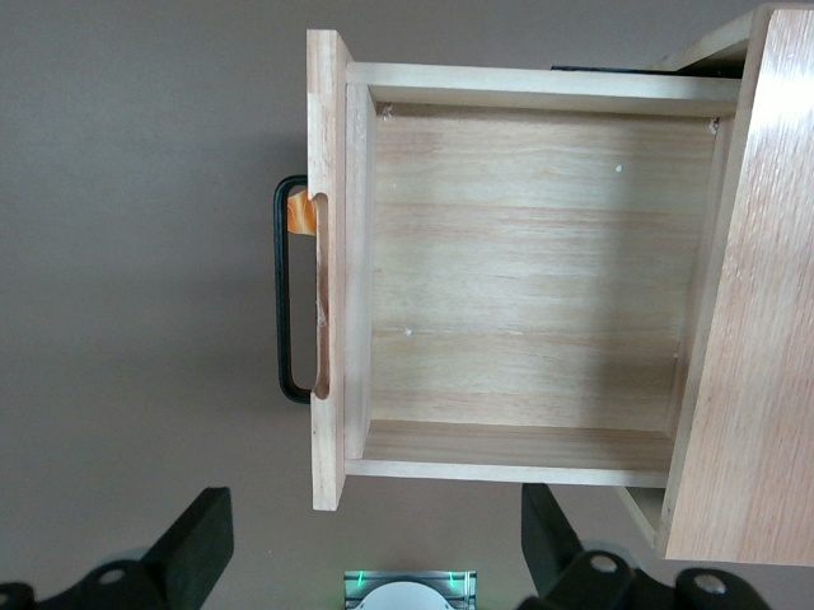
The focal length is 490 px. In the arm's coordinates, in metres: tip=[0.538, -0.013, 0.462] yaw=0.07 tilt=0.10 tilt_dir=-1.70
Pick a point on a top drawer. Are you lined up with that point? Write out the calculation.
Top drawer: pixel (520, 267)
Going straight down, the gripper lands at: (400, 296)
Offset right in the picture: about 0.098 m
Offset up in the picture: about 0.023 m
Picture right, in the arm's axes = (cos(yaw), sin(yaw)) = (cos(0.07), sin(0.07)) = (0.998, 0.070)
Picture up, in the arm's axes = (-sin(yaw), cos(yaw)) = (-0.070, 0.998)
Move = offset right * picture right + offset up * picture up = 0.098 * (0.998, 0.070) + 0.023 * (-0.070, 0.998) = (0.096, 0.030) m
Goal = tip + move = (0.538, -0.013) + (0.096, 0.030) = (0.634, 0.017) m
Length of the move = sqrt(0.096^2 + 0.030^2) = 0.101 m
Lined up (within 0.02 m)? 0.101 >= 0.02, so no
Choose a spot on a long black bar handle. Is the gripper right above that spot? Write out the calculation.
Long black bar handle: pixel (282, 292)
Going straight down, the gripper lands at: (400, 296)
Offset right in the picture: about -0.082 m
Offset up in the picture: about 0.016 m
Picture right, in the arm's axes = (cos(yaw), sin(yaw)) = (cos(0.07), sin(0.07)) = (0.998, 0.070)
Picture up, in the arm's axes = (-sin(yaw), cos(yaw)) = (-0.070, 0.998)
Move = offset right * picture right + offset up * picture up = -0.082 * (0.998, 0.070) + 0.016 * (-0.070, 0.998) = (-0.083, 0.010) m
Goal = tip + move = (0.538, -0.013) + (-0.083, 0.010) = (0.455, -0.003) m
Length of the move = sqrt((-0.083)^2 + 0.010^2) = 0.084 m
Lined up (within 0.02 m)? 0.084 >= 0.02, so no
